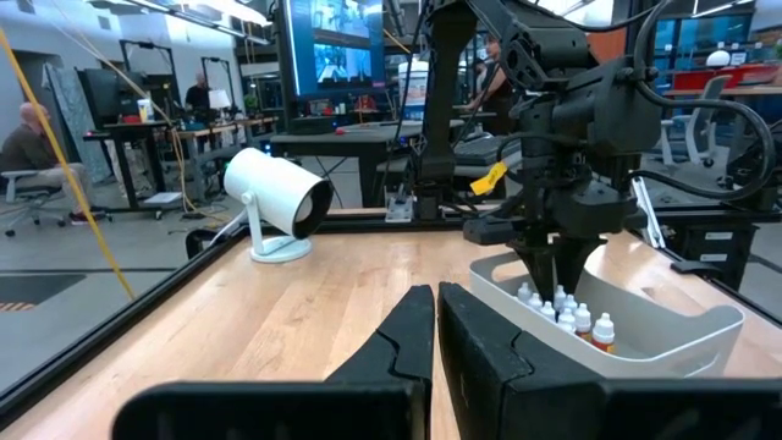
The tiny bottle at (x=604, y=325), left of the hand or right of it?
right
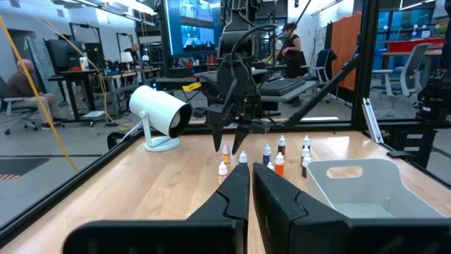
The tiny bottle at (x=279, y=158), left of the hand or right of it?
right
